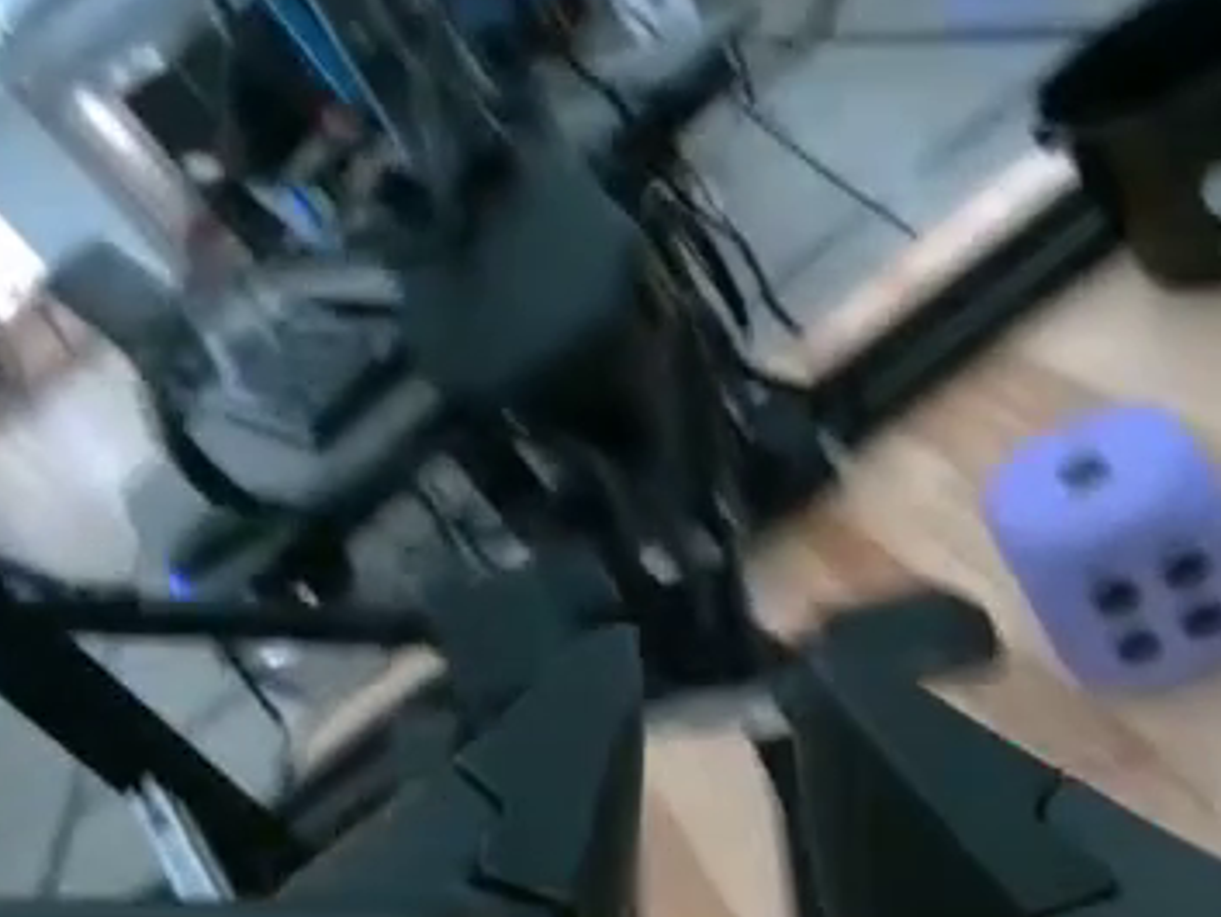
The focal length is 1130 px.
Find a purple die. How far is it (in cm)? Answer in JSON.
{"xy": [1125, 558], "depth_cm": 39.5}
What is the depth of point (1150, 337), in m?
0.591
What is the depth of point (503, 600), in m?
0.272
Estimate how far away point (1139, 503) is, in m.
0.392
